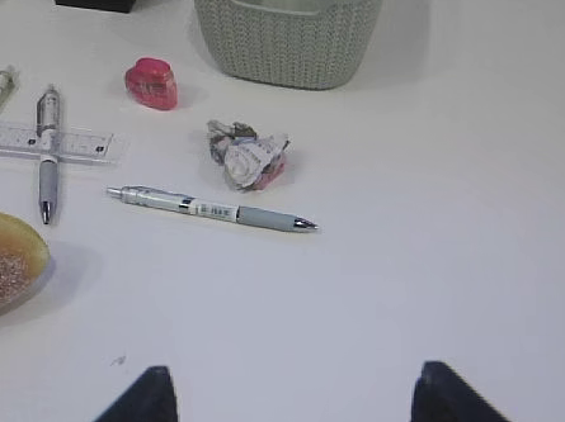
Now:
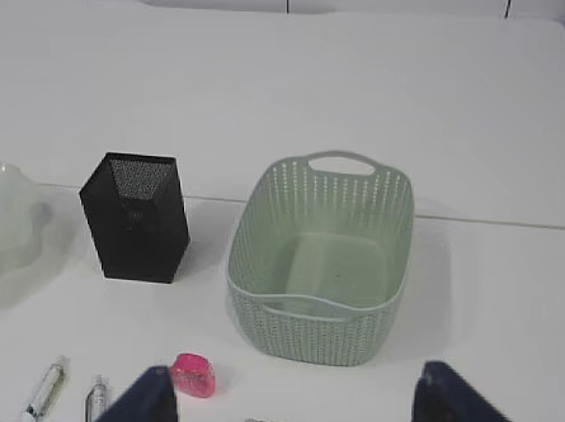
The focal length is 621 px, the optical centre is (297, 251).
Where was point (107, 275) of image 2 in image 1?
[58, 2]
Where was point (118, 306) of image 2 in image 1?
[71, 30]
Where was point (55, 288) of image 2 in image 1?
[1, 11]
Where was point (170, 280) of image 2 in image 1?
[128, 10]
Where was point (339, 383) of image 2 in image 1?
[308, 104]
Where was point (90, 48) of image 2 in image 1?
out of view
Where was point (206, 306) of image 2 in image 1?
[168, 34]
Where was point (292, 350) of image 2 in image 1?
[260, 65]
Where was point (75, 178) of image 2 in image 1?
out of view
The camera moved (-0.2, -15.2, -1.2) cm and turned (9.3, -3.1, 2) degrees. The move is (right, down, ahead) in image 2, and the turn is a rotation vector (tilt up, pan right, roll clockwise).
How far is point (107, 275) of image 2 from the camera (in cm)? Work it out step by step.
In image 1: (58, 2)
Lens distortion: small
Corrected for the turn = (58, 2) rotated by (-9.3, 3.1, -2) degrees = (100, 123)
Shift in y = 123 − 275 = -152 px
Pixels from centre = 123 − 251 = -128 px
Depth = (focal length × move down − pixels from centre × move ahead) ÷ shift = (621 × (-15.2) − (-128) × (-1.2)) ÷ (-152) = (-9439.2 − 153.6) ÷ (-152) = -9592.8 ÷ (-152) = 63.1 cm
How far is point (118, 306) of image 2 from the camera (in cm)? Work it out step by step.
In image 1: (71, 30)
Lens distortion: small
Corrected for the turn = (71, 30) rotated by (-9.3, 3.1, -2) degrees = (111, 148)
Shift in y = 148 − 306 = -158 px
Pixels from centre = 148 − 251 = -103 px
Depth = (focal length × move down − pixels from centre × move ahead) ÷ shift = (621 × (-15.2) − (-103) × (-1.2)) ÷ (-158) = (-9439.2 − 123.6) ÷ (-158) = -9562.8 ÷ (-158) = 60.5 cm
